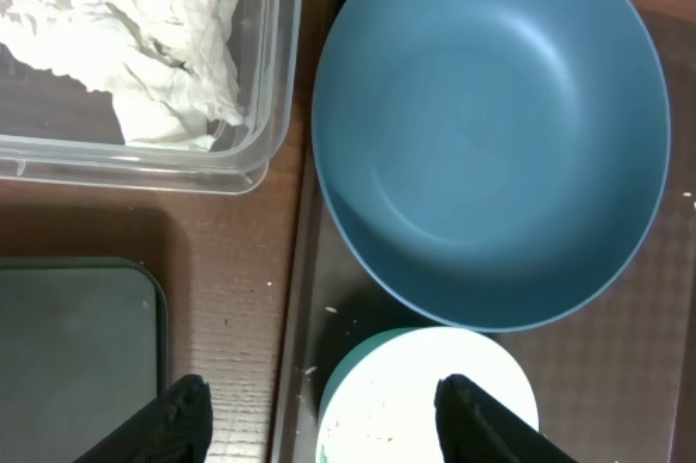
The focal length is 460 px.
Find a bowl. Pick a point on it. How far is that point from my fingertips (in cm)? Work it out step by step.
Where the fingertips would meet: at (315, 399), depth ≈ 9.5 cm
Bowl: at (490, 117), depth ≈ 27.7 cm
Ahead = object depth − fingertip depth = 27.7 − 9.5 = 18.2 cm
Right of the fingertips ≈ 10.5 cm
Down from the fingertips ≈ -10.7 cm
Total distance = √(ahead² + right² + down²) = √(18.2² + 10.5² + (-10.7)²) = 23.6 cm
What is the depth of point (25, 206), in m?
0.23
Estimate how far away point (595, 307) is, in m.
0.30
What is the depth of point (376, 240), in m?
0.26
